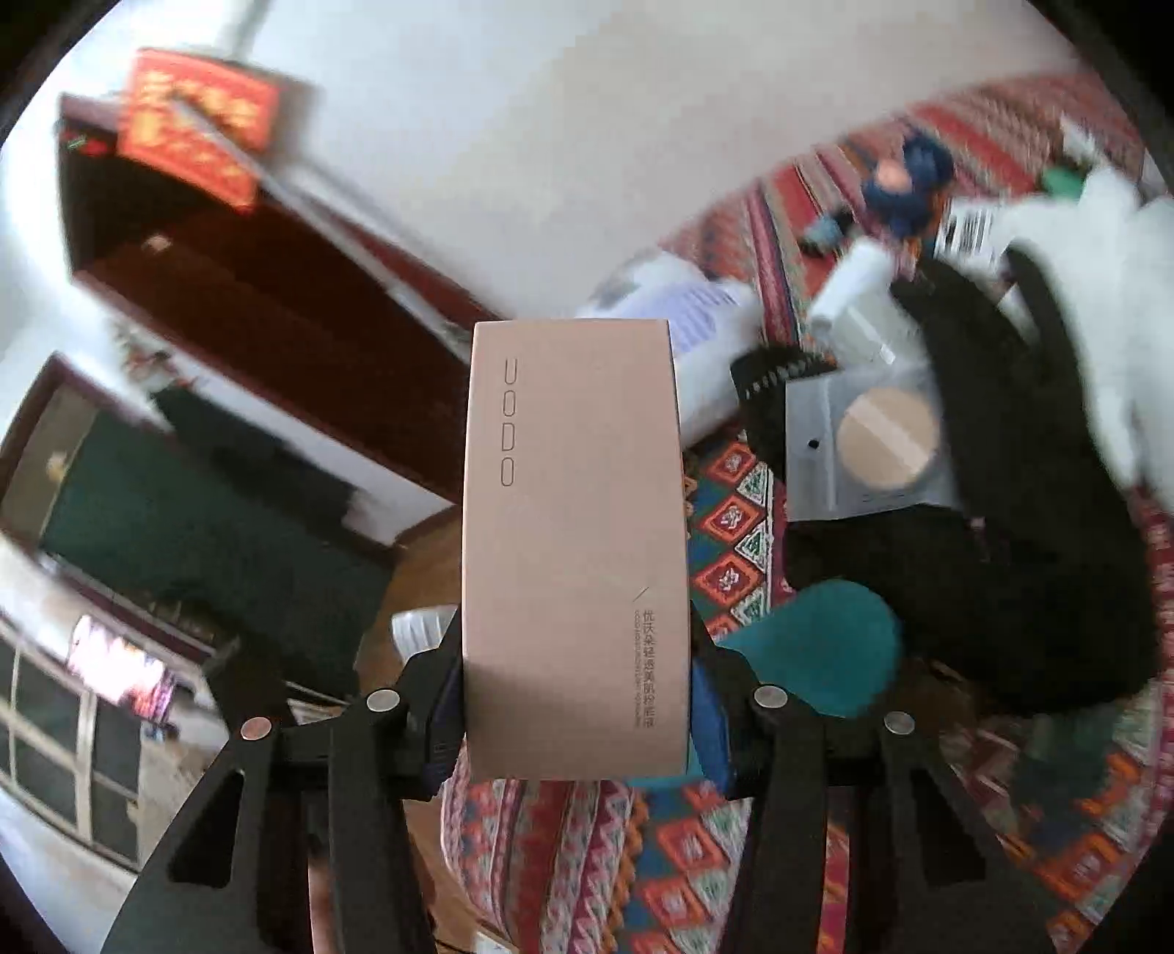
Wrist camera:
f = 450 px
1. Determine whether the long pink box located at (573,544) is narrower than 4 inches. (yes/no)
Yes.
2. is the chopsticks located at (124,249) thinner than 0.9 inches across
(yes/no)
No chopsticks visible.
